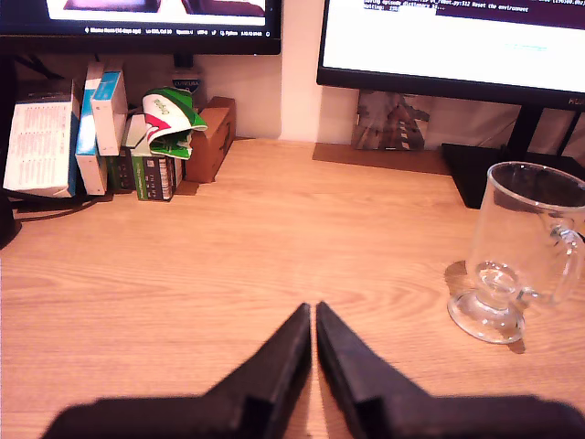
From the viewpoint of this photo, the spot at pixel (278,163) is 0.523 metres away.
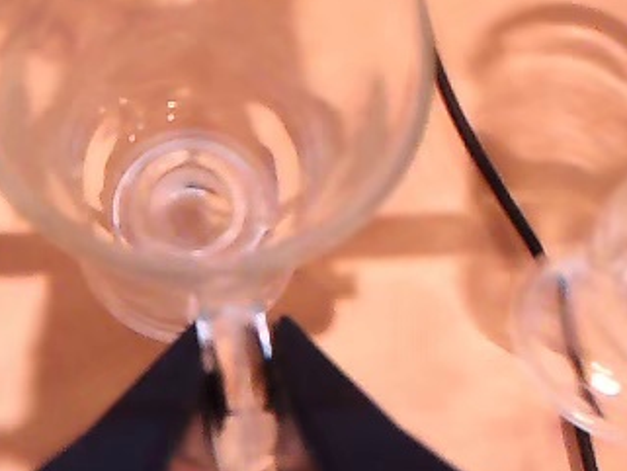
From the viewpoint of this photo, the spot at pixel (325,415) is 0.102 metres away.
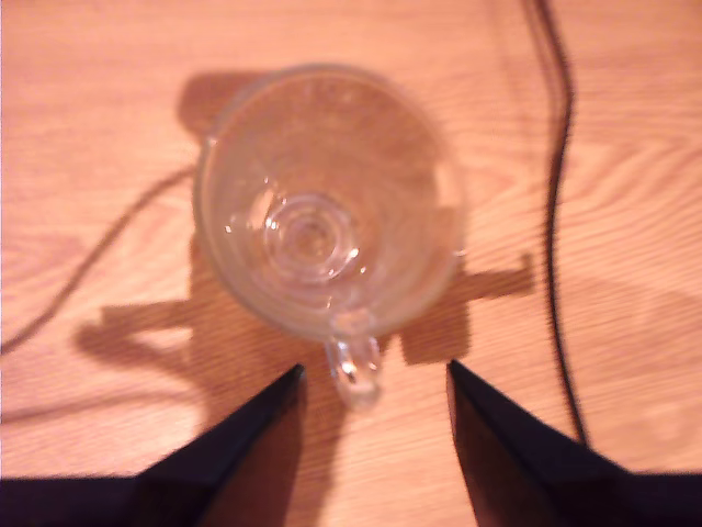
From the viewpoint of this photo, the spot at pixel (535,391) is 0.236 metres away.
